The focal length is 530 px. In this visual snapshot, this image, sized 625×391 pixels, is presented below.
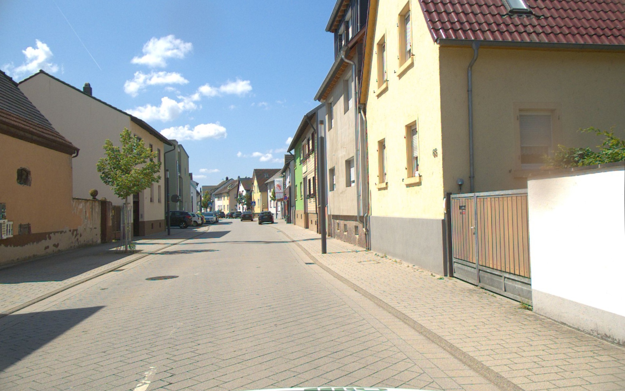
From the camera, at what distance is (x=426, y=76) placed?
12.3 meters

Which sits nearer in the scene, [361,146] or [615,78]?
[615,78]

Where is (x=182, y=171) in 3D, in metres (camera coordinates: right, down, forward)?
(-18.57, -2.69, 72.47)

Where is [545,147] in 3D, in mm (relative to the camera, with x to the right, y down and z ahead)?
(5239, -984, 12101)

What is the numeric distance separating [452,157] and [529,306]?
452 cm

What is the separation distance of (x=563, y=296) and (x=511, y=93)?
6.23 m

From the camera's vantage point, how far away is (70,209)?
73.8 feet

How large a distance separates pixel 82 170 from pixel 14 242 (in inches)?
644

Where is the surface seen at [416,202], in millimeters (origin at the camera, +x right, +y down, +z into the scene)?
(2512, 250, 13358)

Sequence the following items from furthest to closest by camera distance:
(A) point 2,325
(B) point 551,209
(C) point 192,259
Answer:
(C) point 192,259, (A) point 2,325, (B) point 551,209

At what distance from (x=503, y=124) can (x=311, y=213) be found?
88.1 ft

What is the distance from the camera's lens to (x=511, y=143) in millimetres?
11692

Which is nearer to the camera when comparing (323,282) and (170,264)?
(323,282)

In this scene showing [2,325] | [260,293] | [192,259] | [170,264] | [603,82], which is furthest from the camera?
[192,259]

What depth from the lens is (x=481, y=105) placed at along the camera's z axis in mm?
11562

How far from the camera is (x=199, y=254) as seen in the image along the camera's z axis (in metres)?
19.8

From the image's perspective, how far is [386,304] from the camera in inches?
333

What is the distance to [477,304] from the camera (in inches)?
312

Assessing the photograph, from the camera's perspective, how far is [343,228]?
24.1 metres

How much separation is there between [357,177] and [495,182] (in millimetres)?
8048

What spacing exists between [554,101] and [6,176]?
52.6ft

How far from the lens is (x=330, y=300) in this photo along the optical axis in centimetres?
890

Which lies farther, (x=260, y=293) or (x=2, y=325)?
(x=260, y=293)
